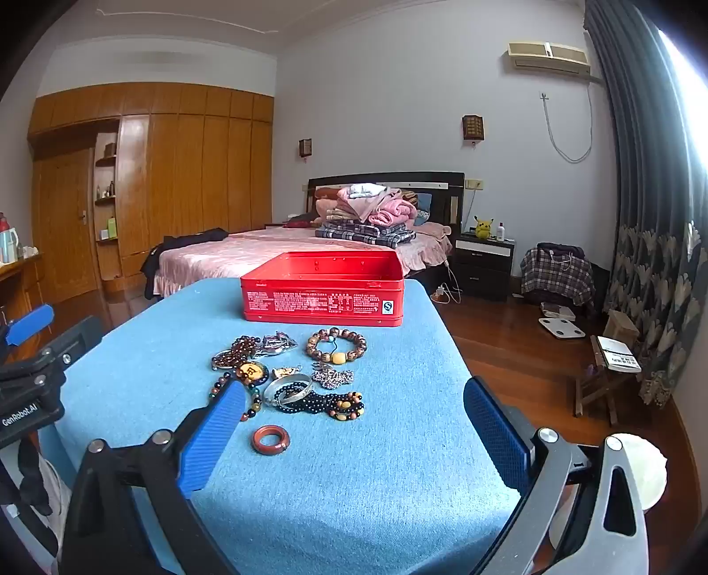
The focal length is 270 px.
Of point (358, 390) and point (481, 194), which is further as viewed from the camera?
point (481, 194)

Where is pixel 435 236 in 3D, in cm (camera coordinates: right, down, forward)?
(65.4, -52.3, 208.5)

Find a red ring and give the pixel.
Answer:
(271, 439)

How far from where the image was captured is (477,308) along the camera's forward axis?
1832 mm

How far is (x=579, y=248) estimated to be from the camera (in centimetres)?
159.0

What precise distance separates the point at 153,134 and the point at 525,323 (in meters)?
4.098

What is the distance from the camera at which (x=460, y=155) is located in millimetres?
2121

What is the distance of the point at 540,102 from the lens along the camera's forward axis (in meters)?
1.472

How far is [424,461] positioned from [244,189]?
12.969 ft

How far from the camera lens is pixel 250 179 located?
11.151 ft

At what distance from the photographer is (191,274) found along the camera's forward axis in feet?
3.770

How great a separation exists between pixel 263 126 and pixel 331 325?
4109mm

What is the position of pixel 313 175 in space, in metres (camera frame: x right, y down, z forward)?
(-0.524, -1.612, 3.195)

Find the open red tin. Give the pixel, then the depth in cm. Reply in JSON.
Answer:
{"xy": [323, 287], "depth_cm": 37.1}

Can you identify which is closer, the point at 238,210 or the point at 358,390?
the point at 358,390

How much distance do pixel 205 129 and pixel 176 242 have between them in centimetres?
214.1

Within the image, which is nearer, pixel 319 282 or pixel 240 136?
pixel 319 282

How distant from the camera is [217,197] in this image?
307.9 cm

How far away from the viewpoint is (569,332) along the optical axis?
135.4 centimetres

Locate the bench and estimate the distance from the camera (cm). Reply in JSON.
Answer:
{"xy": [354, 509], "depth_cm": 13.3}
